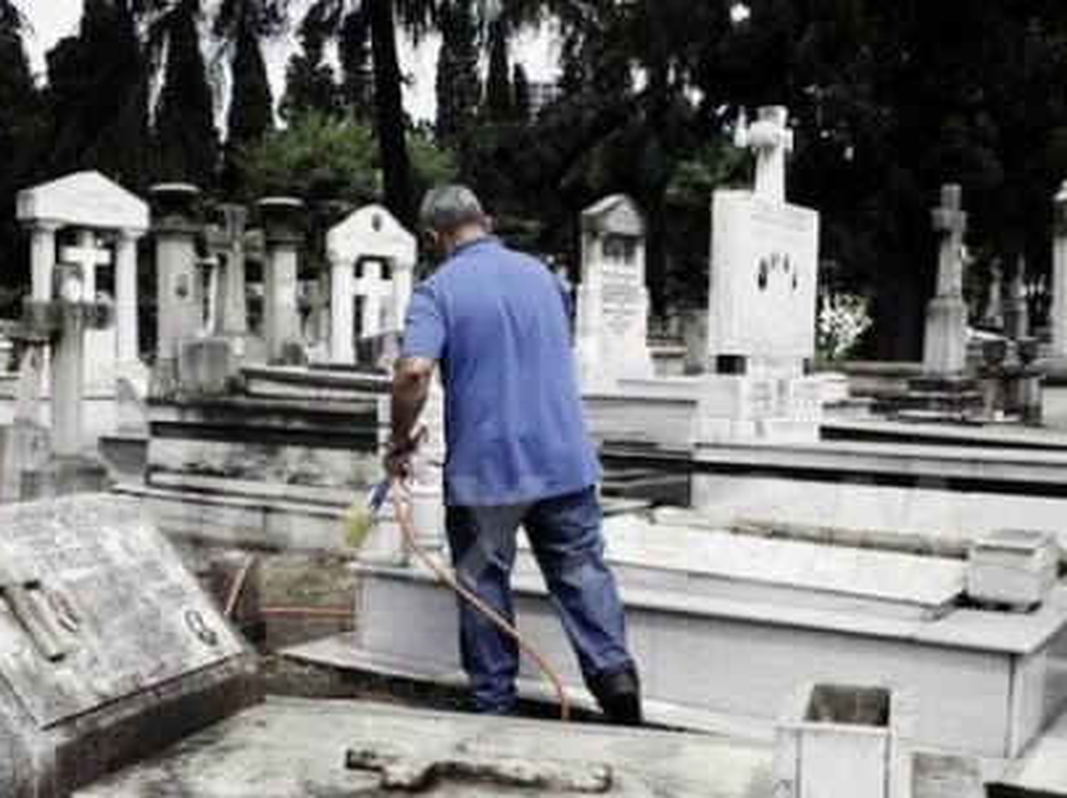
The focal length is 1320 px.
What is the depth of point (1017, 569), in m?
4.727
